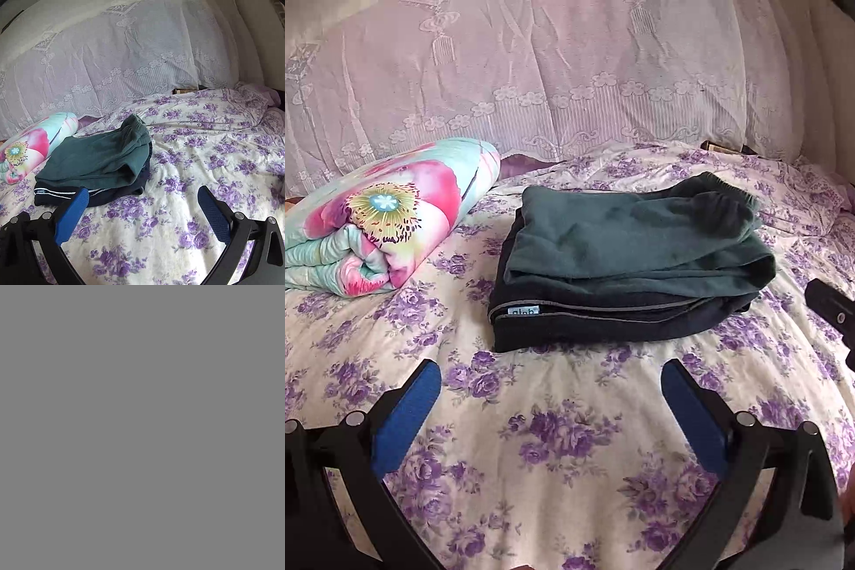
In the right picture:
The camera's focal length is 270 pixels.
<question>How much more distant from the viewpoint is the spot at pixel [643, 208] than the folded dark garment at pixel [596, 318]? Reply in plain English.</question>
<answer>Something like 8.8 cm.</answer>
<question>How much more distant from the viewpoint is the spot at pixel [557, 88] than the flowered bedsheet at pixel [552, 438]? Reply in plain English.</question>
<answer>Something like 32.4 cm.</answer>
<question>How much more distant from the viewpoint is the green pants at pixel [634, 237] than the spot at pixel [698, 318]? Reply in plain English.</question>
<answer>Something like 4.6 cm.</answer>
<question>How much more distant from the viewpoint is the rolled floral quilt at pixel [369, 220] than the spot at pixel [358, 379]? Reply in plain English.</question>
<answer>Something like 6.1 cm.</answer>
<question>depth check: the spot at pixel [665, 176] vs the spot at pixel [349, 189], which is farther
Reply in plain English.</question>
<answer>The spot at pixel [665, 176], it's more distant.</answer>
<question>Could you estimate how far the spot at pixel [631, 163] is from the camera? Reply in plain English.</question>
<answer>46.8 cm, roughly.</answer>
